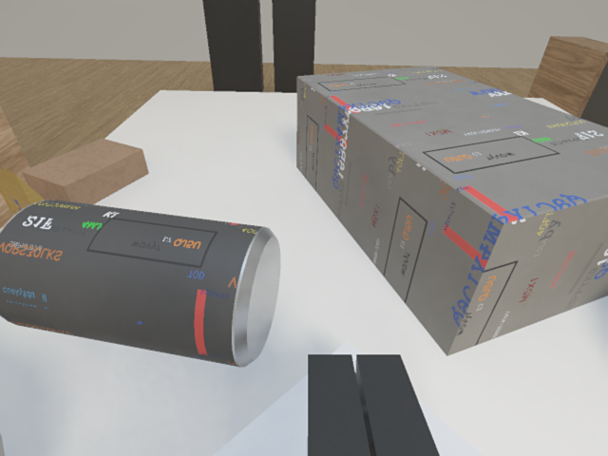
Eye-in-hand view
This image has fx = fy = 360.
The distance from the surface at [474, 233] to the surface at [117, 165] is 0.281 m.
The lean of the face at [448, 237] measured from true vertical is 0 degrees.
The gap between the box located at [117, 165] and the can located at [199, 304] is 0.077 m.
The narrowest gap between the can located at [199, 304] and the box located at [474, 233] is 0.067 m.
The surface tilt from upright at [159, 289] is 41 degrees.
